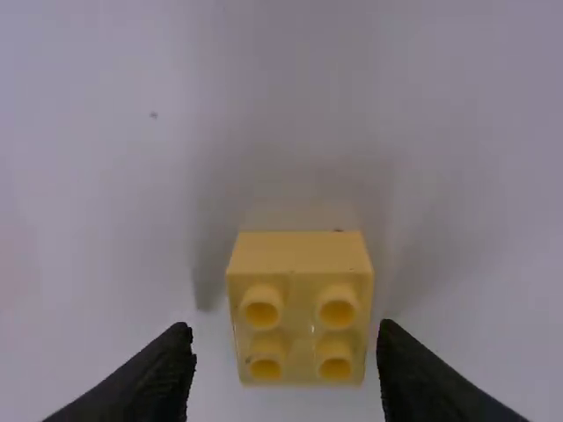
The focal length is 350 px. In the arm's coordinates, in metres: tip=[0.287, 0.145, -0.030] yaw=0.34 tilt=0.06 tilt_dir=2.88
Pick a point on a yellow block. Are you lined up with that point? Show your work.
Yellow block: at (299, 309)
Where the gripper would land: (285, 341)
Offset right in the picture ≈ 0.003 m
Offset up in the picture ≈ 0.021 m
Picture right, in the arm's axes = (cos(yaw), sin(yaw)) = (cos(0.34), sin(0.34)) = (0.943, 0.333)
Picture up, in the arm's axes = (-sin(yaw), cos(yaw)) = (-0.333, 0.943)
Move = offset right × picture right + offset up × picture up = 0.003 × (0.943, 0.333) + 0.021 × (-0.333, 0.943) = (-0.004, 0.021) m
Goal = tip + move = (0.287, 0.145) + (-0.004, 0.021) = (0.283, 0.166) m
Length of the move = √((-0.004)² + 0.021²) = 0.021 m
Lined up (within 0.02 m)? 0.021 ≥ 0.02, so no
